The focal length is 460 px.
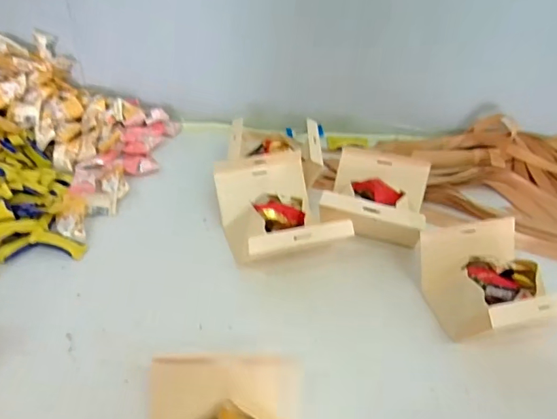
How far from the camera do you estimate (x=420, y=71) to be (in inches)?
43.53

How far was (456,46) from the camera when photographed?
1.07 m

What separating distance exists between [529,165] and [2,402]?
0.76m

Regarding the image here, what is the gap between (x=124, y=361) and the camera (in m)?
0.45

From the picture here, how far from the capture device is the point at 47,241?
565mm

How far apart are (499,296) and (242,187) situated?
337mm

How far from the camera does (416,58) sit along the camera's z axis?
3.594ft

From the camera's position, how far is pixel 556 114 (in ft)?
3.44

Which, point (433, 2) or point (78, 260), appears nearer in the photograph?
point (78, 260)

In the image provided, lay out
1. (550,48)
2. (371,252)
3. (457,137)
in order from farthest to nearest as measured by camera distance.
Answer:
(550,48) > (457,137) > (371,252)

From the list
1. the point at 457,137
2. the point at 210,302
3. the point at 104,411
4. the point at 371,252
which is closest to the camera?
the point at 104,411

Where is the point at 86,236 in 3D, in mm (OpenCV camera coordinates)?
(-243, 34, 584)

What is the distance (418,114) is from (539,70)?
271 millimetres

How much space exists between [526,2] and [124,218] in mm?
944

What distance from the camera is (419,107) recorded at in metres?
1.14

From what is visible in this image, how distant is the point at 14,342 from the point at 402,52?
973 millimetres

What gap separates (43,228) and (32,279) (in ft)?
0.24

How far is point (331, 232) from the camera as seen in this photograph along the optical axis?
52.9 centimetres

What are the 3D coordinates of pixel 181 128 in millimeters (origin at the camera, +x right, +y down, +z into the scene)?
(-172, -143, 817)

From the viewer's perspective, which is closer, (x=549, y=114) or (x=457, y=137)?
(x=457, y=137)

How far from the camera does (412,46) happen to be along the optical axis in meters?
1.08

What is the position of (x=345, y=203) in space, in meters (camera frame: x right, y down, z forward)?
(0.081, -0.007, 0.555)

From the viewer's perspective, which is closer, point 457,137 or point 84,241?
point 84,241
